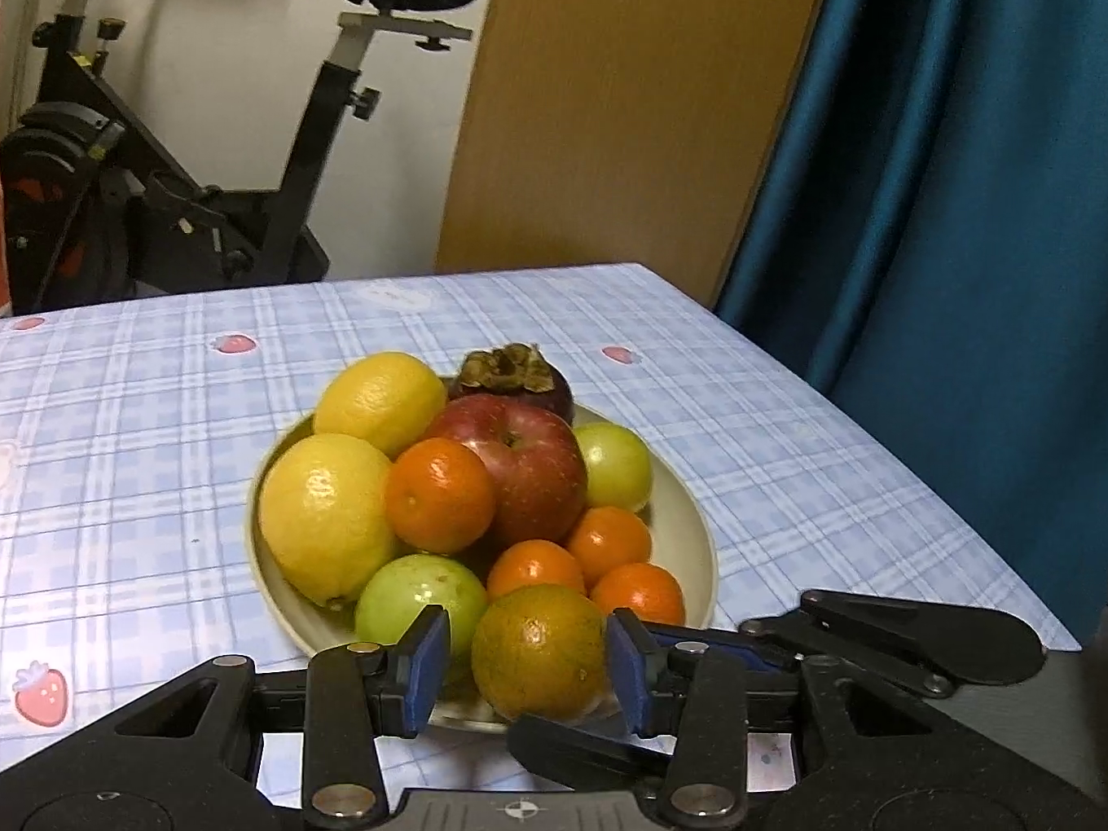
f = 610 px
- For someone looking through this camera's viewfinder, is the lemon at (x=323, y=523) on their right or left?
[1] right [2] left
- 2
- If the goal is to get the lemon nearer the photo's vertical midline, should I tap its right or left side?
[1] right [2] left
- 2
